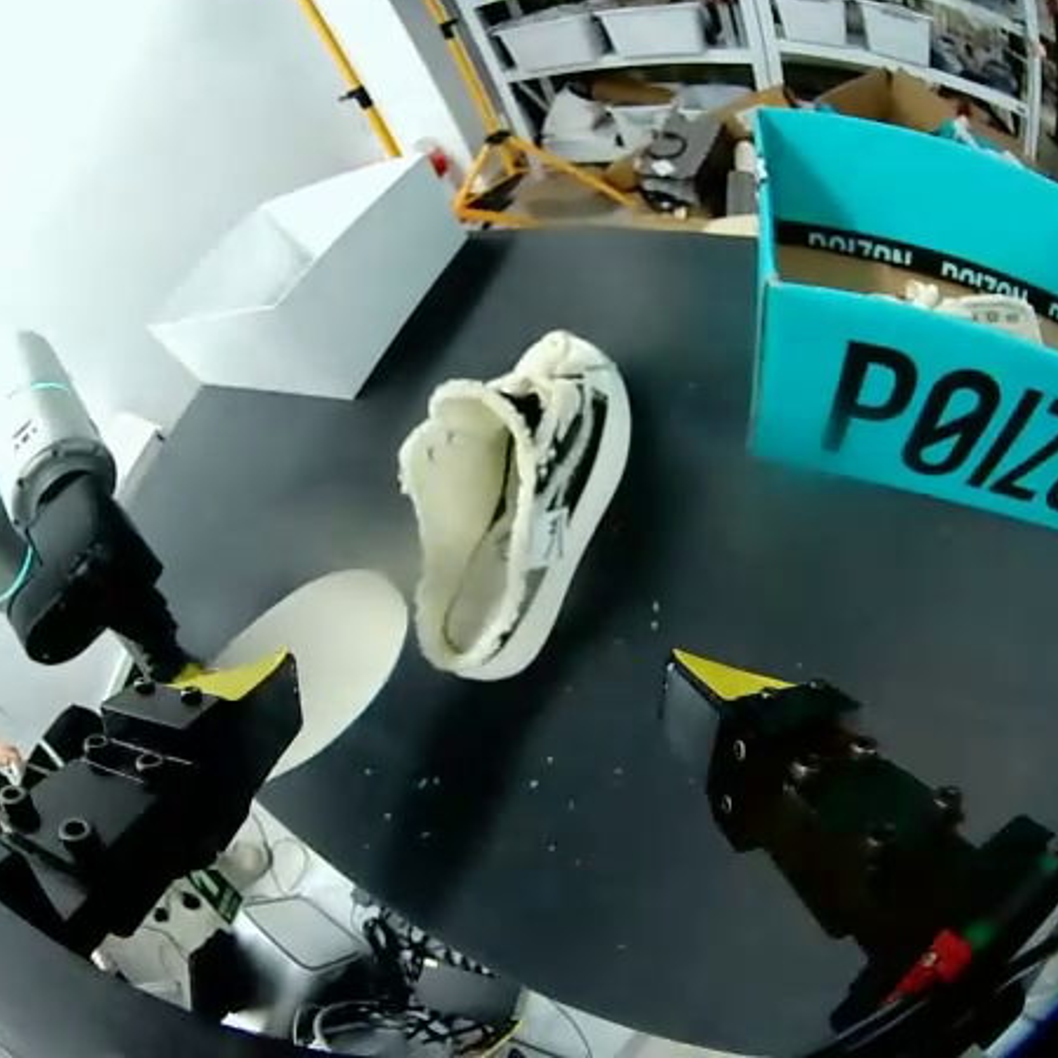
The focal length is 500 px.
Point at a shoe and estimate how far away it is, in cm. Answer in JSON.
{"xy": [520, 530], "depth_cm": 26.3}
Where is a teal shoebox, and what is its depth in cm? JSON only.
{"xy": [849, 193], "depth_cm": 31.1}
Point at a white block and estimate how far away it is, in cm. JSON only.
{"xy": [306, 292], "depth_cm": 43.0}
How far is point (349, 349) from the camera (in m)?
0.496
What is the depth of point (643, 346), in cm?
40.6
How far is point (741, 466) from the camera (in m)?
0.318
